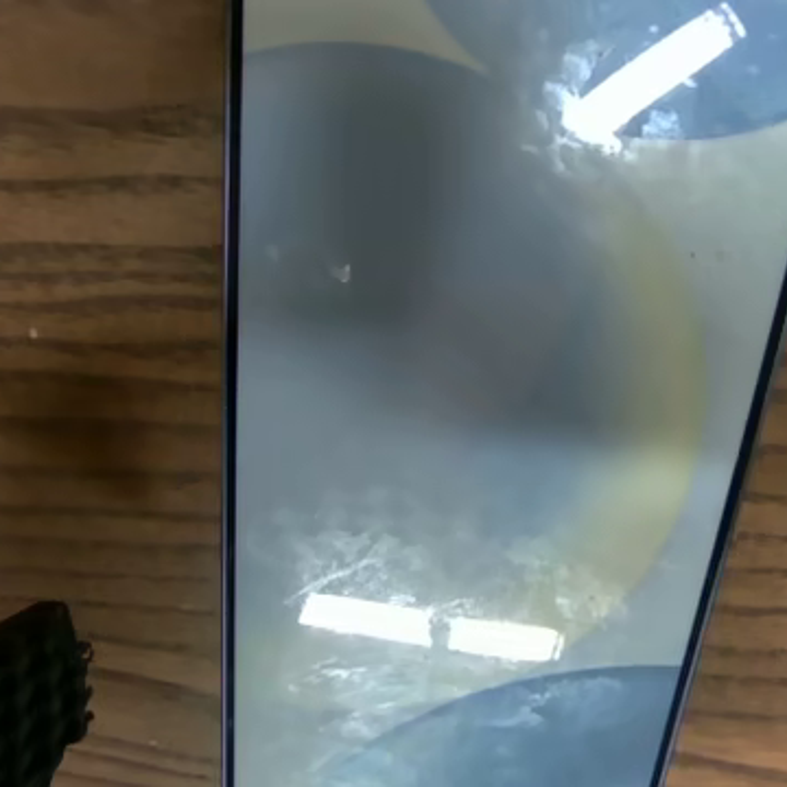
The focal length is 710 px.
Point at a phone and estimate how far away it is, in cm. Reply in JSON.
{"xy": [532, 171], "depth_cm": 9.3}
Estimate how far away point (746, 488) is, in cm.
11.2
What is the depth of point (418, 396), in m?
0.103
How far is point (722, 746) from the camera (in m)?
0.129
